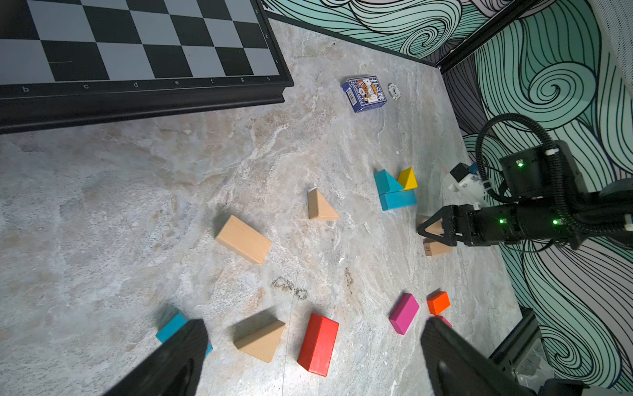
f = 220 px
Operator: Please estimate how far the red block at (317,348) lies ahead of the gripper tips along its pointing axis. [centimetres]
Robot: 10.5 centimetres
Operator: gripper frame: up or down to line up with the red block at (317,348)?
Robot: Down
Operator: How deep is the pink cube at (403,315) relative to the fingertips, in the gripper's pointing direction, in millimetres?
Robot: 187 millimetres
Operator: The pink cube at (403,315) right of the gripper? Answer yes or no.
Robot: Yes
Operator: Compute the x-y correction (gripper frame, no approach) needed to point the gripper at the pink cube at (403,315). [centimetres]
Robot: Right 15.2 centimetres, then down 23.7 centimetres
